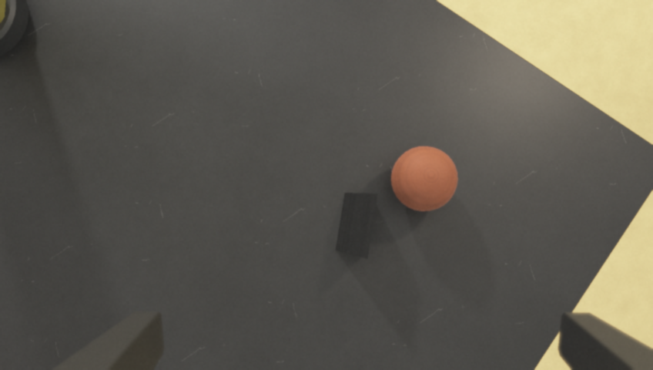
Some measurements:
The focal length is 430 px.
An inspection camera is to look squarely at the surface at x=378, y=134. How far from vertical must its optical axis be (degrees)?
0
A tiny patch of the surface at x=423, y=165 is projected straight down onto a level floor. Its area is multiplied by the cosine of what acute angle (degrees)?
21
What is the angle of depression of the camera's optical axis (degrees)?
84
